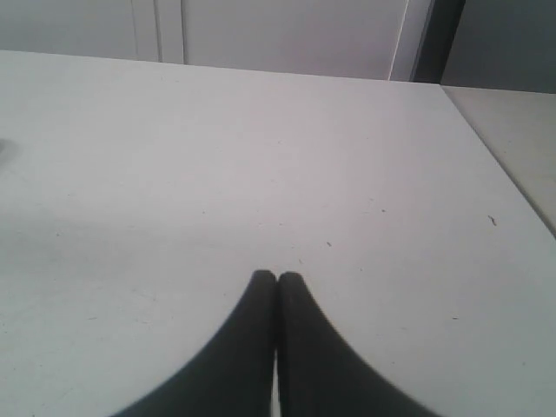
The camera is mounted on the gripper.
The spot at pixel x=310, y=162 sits 48.3 cm from the camera.
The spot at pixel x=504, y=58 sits 101.6 cm from the camera.
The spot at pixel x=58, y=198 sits 40.3 cm from the camera.
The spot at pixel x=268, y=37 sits 108.9 cm from the camera.
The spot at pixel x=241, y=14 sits 105.7 cm from the camera.
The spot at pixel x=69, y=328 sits 29.2 cm from the camera.
